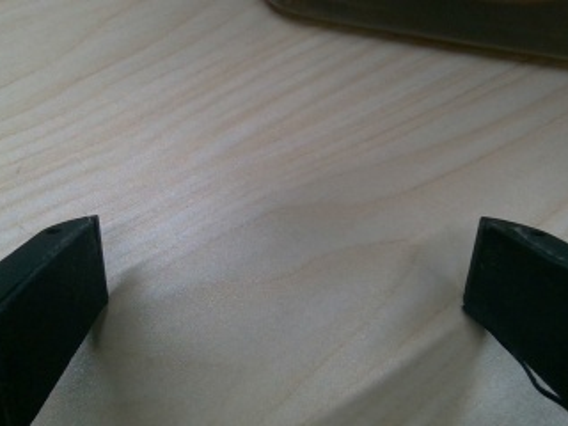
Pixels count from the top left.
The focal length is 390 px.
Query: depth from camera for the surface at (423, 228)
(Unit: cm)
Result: It's roughly 11.2cm from the lens.
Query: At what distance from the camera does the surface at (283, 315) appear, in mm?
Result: The surface at (283, 315) sits about 99mm away.
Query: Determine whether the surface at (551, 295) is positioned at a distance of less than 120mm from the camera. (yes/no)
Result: yes
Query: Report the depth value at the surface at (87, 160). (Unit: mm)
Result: Looks like 117mm.
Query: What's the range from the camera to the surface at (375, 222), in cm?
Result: It's about 11.2cm away.
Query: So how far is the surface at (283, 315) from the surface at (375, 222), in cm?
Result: Just about 3.7cm.
